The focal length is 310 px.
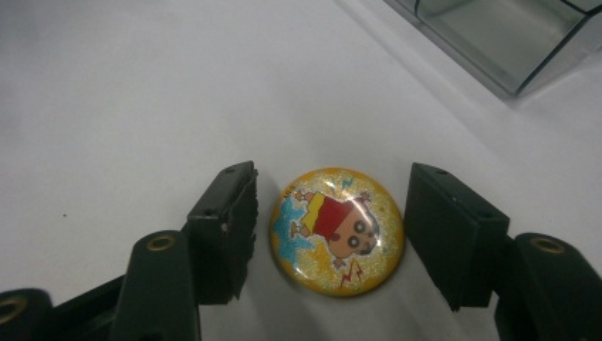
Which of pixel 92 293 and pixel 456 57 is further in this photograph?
pixel 456 57

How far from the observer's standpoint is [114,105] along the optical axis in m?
0.132

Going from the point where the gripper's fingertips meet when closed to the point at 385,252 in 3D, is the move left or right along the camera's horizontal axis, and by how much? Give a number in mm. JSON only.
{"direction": "right", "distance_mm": 18}

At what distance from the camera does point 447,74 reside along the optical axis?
0.143 m

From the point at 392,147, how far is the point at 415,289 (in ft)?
0.176

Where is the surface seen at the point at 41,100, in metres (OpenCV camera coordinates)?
(-0.113, -0.030, 0.133)

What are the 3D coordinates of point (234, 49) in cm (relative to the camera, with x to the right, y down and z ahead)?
(-3.2, -5.9, 14.9)

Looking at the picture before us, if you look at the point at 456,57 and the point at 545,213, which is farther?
the point at 456,57

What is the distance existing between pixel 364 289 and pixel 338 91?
0.083 m

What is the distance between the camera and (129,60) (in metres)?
0.145

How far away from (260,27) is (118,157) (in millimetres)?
92

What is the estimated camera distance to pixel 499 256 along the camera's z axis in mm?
64

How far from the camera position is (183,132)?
0.126 metres

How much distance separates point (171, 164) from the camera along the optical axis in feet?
0.390

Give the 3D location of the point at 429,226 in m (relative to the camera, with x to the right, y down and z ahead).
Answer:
(0.033, 0.015, 0.080)

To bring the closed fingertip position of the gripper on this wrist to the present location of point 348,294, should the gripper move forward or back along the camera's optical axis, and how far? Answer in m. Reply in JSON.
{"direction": "back", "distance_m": 0.019}

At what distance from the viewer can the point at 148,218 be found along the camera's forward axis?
0.356 feet

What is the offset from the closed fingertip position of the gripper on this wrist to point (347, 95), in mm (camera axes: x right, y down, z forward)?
(12, -39, 24)

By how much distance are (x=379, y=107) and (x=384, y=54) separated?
0.033m

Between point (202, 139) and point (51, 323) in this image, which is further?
point (202, 139)

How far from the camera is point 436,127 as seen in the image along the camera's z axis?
12.8 centimetres

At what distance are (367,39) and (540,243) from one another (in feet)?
0.402

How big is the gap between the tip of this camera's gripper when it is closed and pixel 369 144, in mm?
28

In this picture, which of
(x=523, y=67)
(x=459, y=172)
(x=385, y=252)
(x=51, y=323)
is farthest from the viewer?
(x=523, y=67)

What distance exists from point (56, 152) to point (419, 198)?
0.443 feet

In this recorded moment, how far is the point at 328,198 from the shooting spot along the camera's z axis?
10.7 centimetres

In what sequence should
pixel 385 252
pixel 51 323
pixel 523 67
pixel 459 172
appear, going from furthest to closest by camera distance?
pixel 523 67 > pixel 459 172 > pixel 385 252 > pixel 51 323
